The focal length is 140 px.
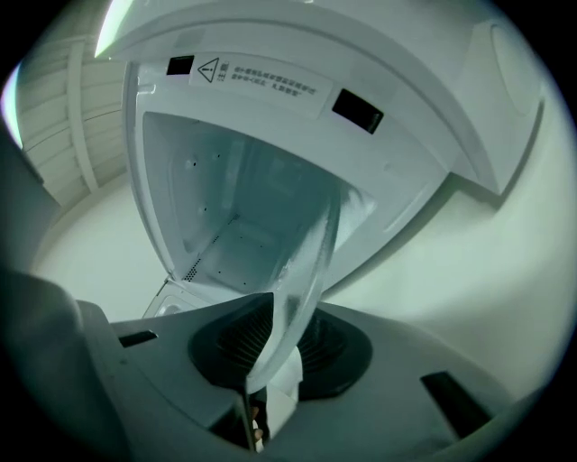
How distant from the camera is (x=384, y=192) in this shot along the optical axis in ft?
0.216

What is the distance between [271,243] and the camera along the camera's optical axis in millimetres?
423

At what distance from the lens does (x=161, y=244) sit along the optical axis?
15.4 cm

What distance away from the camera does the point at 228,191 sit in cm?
33.2

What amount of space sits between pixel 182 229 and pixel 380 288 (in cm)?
27.5

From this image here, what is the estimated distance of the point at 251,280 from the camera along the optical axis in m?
0.318

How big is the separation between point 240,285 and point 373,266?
10.99 inches

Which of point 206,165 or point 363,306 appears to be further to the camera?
point 206,165

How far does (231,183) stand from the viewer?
0.322m

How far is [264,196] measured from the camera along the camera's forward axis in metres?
0.371

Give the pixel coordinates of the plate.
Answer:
(306, 263)

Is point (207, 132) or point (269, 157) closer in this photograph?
point (207, 132)

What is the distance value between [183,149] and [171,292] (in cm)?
26.1

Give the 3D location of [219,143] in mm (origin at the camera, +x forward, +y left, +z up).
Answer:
(204, 120, 151)

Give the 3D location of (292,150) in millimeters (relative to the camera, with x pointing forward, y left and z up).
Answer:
(63, -3, 39)

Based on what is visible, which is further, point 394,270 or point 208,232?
point 208,232

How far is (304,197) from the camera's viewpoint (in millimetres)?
350

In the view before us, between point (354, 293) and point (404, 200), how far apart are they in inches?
4.09
